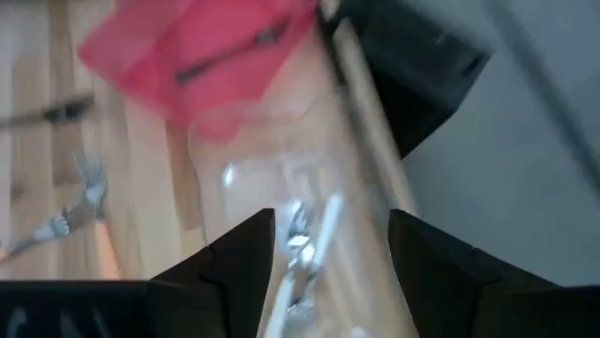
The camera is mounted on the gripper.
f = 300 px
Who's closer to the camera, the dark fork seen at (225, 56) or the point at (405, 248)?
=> point at (405, 248)
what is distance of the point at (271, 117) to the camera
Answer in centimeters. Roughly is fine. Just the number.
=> 39
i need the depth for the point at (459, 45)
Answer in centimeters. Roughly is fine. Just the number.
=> 78
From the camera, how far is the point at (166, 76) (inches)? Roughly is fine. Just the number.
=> 16
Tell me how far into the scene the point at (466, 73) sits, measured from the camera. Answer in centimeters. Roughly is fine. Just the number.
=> 77
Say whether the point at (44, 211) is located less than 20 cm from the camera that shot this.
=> no
